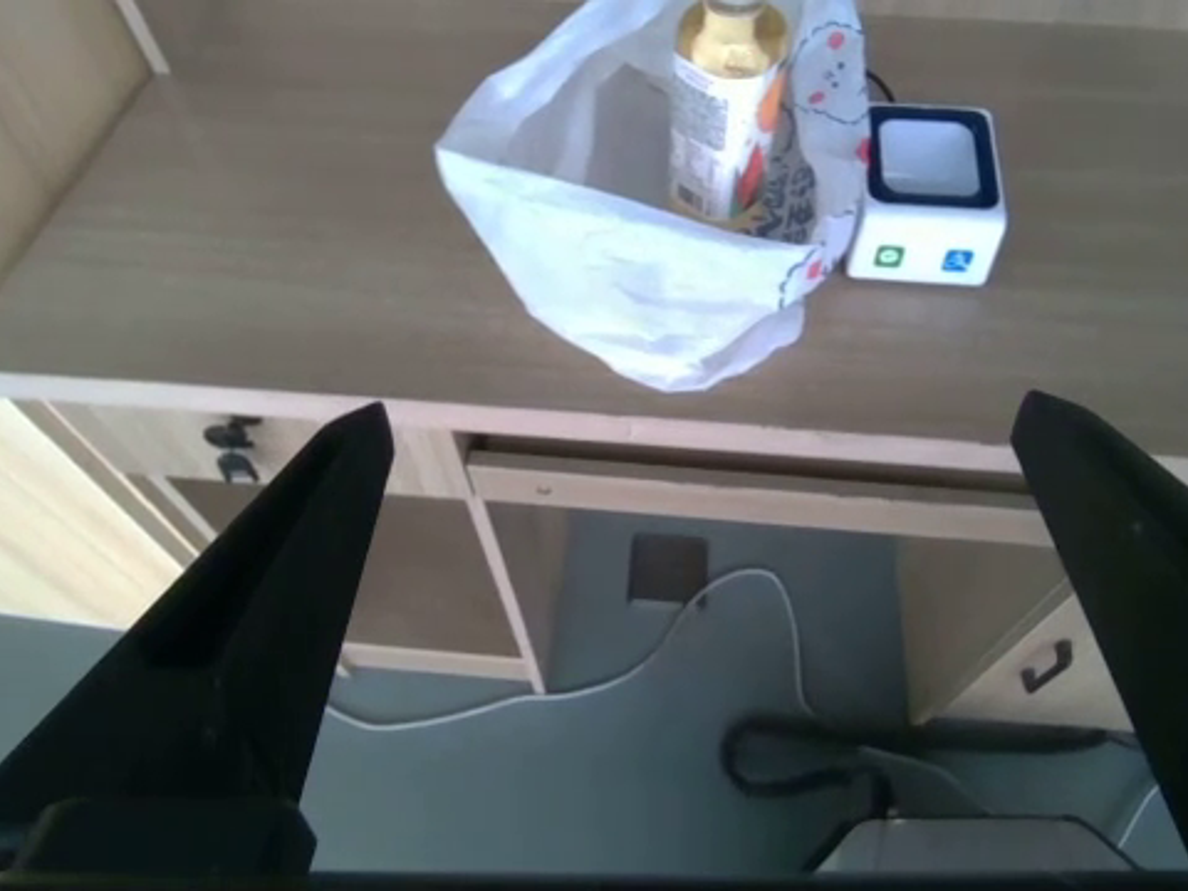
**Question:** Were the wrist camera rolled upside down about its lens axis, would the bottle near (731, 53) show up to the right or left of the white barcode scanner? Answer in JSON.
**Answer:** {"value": "right"}

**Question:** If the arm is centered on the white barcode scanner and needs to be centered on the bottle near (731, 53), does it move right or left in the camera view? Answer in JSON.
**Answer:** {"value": "left"}

